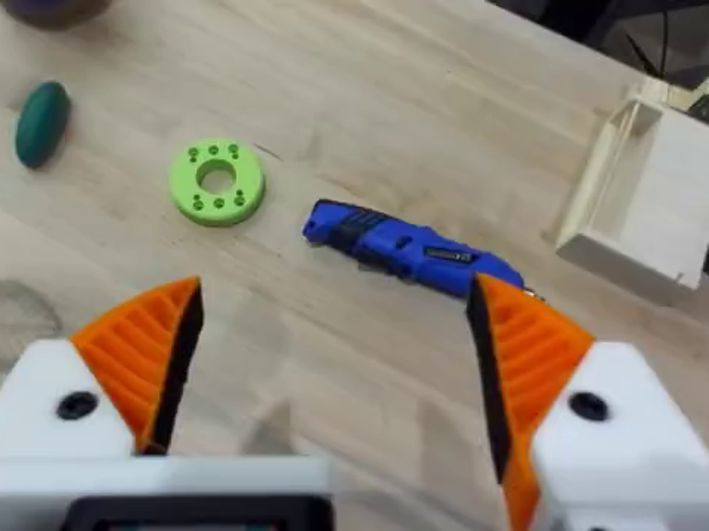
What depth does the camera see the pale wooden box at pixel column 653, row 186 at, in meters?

roughly 0.514m

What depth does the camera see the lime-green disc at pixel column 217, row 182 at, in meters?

roughly 0.530m

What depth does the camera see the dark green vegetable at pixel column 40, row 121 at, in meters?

roughly 0.511m

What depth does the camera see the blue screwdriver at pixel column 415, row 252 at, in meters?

roughly 0.479m

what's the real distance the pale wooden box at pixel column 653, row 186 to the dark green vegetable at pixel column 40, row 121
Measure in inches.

roughly 23.0in

